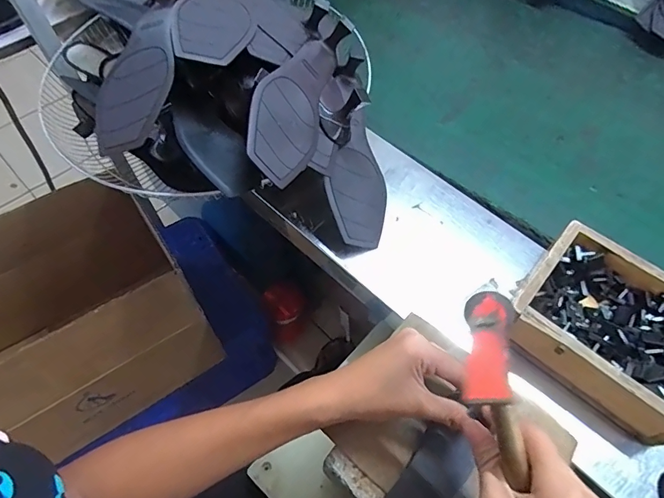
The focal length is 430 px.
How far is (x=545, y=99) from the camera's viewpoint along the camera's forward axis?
726 millimetres

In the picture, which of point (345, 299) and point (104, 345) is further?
point (345, 299)

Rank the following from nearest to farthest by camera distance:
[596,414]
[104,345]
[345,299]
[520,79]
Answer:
[596,414] → [104,345] → [520,79] → [345,299]

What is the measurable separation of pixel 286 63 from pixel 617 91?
1.951 ft

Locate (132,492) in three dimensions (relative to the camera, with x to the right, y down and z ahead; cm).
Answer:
(-16.4, 20.0, 35.2)

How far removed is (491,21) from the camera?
87.8 cm

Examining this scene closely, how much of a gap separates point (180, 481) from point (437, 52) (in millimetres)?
780

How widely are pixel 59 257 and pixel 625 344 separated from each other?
2.948 ft

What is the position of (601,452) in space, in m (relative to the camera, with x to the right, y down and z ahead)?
(0.288, 0.217, 0.458)

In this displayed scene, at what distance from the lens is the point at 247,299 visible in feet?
3.719

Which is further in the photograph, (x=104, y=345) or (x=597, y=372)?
(x=104, y=345)

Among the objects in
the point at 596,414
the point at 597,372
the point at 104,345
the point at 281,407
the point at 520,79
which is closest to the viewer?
the point at 281,407

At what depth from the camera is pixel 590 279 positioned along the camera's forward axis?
0.473m

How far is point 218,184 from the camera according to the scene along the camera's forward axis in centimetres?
42.9

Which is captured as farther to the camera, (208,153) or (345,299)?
(345,299)

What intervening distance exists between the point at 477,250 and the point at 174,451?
393 millimetres

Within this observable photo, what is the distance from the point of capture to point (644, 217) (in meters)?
0.573

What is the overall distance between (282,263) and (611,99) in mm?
773

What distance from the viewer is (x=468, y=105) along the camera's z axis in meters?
0.720

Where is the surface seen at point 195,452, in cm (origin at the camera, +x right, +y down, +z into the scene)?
(-11.3, 16.9, 35.5)

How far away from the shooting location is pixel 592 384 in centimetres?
40.8

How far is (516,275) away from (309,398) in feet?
0.968

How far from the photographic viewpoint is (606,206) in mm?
582
